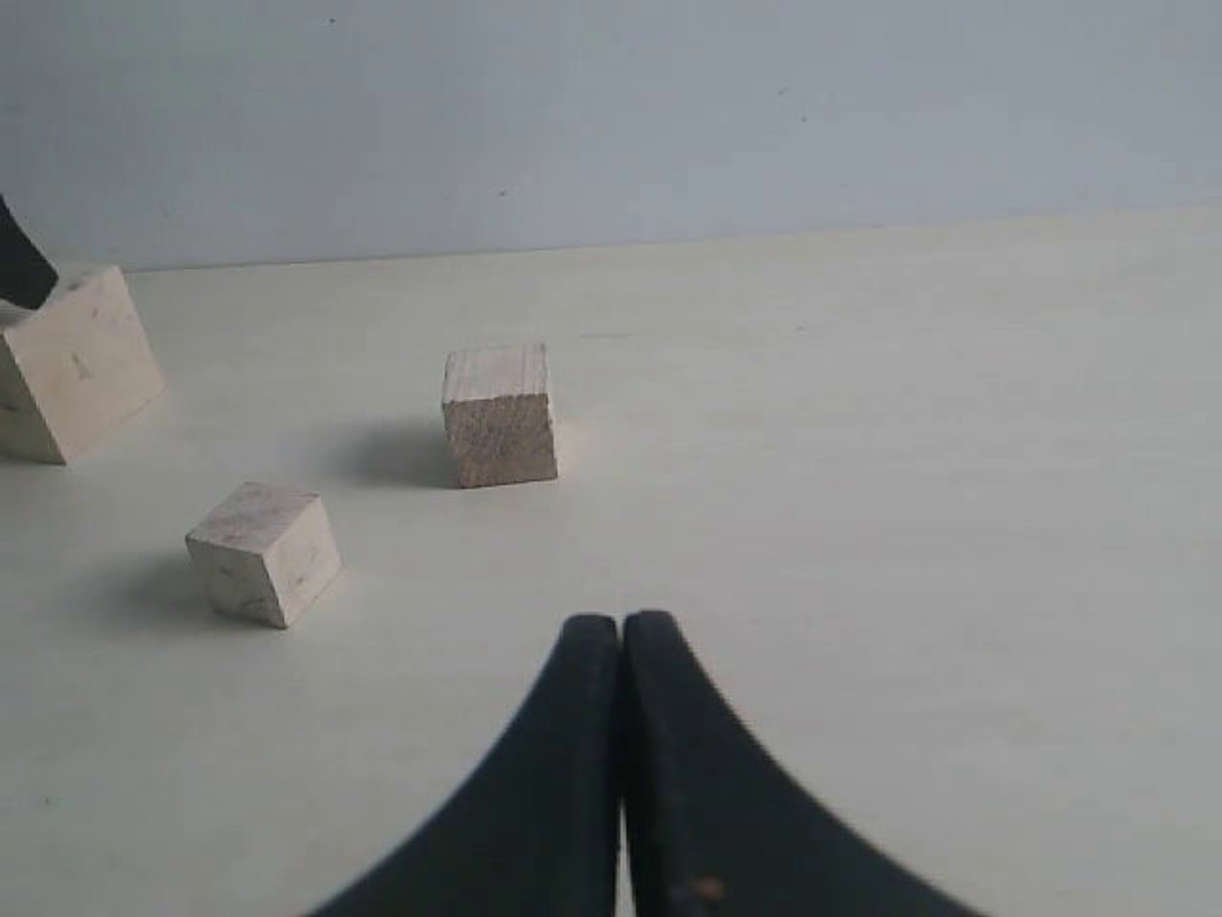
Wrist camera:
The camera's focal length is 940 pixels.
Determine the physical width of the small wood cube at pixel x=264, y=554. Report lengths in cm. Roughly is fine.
It's about 6 cm across.
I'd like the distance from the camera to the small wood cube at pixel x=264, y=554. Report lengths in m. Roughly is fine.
Roughly 0.36 m.
